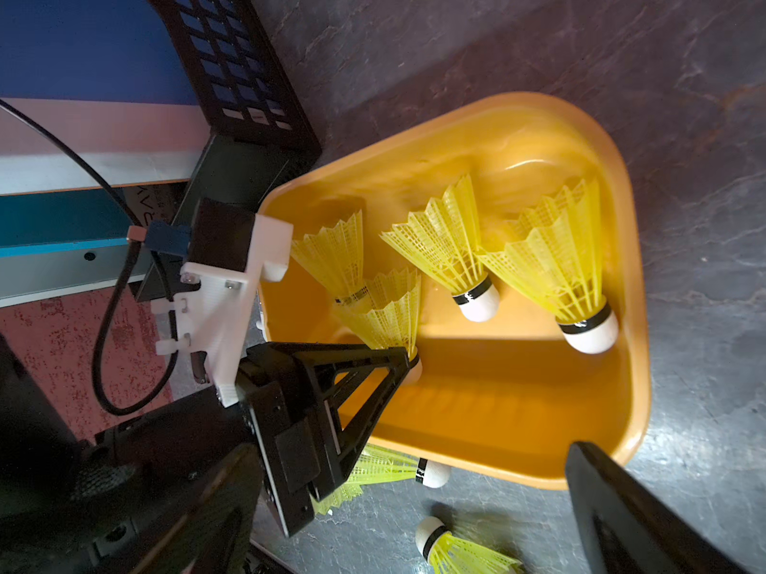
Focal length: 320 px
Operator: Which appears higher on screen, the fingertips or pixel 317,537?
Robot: The fingertips
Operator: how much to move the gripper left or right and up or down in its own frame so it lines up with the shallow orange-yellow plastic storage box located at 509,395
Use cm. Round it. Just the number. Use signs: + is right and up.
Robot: (6, -7)
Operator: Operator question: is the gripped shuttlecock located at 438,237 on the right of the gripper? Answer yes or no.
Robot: Yes
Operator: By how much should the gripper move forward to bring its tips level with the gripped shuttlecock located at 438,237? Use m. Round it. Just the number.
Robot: 0.10
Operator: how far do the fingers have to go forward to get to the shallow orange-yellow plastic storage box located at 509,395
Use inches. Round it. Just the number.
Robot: 4
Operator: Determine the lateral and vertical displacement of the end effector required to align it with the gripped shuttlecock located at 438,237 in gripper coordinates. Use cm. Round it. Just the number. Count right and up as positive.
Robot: (1, 3)
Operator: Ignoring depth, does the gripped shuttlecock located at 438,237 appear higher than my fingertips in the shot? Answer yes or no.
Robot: Yes
